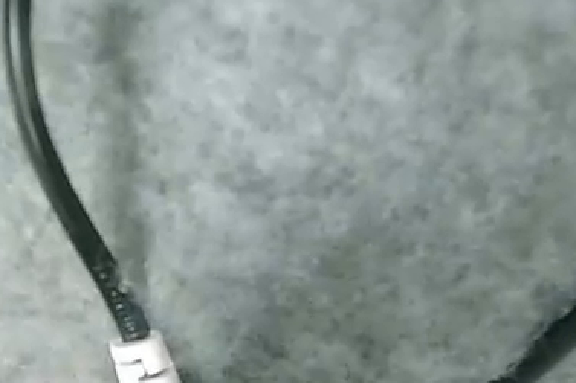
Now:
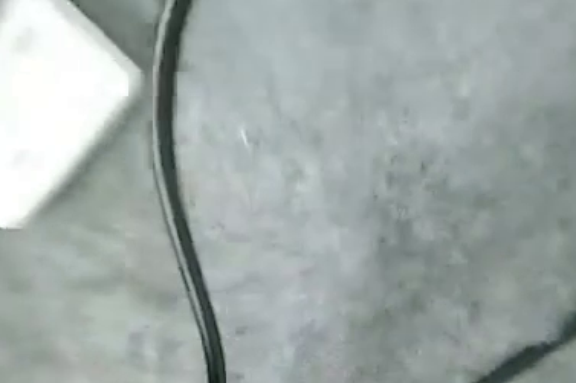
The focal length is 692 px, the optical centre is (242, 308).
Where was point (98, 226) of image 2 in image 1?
out of view
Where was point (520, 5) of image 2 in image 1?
out of view
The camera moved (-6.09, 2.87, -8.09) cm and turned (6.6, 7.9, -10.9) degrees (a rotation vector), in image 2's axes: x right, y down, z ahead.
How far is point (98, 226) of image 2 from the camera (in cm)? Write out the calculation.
Same point in image 1: out of view, so can't triangulate
Depth by eye: about 20.2 cm
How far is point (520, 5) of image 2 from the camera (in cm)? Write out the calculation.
Same point in image 1: out of view, so can't triangulate
Depth by eye: about 18.4 cm
